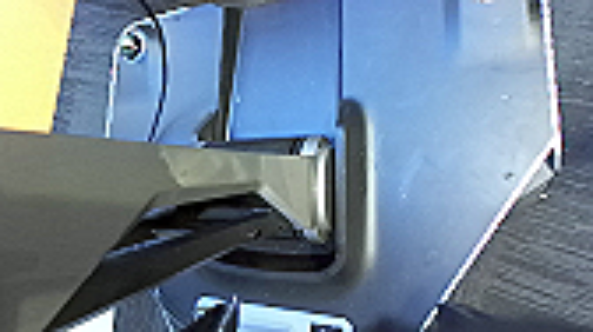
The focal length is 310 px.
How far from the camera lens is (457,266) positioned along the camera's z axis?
0.352 metres

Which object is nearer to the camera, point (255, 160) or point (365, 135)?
point (255, 160)

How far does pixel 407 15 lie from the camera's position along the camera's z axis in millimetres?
406

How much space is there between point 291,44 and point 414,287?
1.301 ft

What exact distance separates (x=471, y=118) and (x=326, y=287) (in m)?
0.276

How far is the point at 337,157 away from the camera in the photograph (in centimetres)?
39.0

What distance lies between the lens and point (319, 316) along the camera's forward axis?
400 millimetres

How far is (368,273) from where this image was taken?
15.18 inches

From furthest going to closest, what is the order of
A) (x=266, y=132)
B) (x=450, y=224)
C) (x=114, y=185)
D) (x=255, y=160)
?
(x=266, y=132) → (x=450, y=224) → (x=255, y=160) → (x=114, y=185)

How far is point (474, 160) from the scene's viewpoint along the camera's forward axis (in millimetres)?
360

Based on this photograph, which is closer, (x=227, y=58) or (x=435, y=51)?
(x=435, y=51)

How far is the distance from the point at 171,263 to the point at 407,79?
35.7cm

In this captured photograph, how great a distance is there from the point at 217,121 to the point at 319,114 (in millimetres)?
163

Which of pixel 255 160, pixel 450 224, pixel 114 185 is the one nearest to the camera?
pixel 114 185

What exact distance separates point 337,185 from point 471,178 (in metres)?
0.155

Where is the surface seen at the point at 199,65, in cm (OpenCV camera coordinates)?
(-14.8, -17.3, 51.3)

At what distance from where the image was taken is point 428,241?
36.6cm

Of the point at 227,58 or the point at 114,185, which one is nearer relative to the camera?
the point at 114,185

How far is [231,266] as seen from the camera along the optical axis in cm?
42.5

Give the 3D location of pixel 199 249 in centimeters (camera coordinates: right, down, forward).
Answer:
(-5.6, 5.0, 19.4)

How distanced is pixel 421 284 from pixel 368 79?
0.266 meters

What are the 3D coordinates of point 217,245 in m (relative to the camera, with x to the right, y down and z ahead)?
(-0.049, 0.052, 0.211)

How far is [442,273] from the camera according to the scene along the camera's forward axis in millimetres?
357
